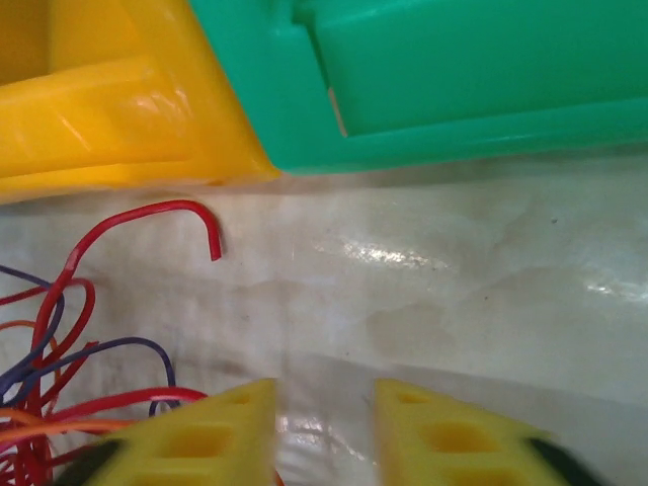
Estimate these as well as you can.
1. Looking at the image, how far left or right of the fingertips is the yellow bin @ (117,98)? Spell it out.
Left four centimetres
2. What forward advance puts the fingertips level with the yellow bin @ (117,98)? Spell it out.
One centimetre
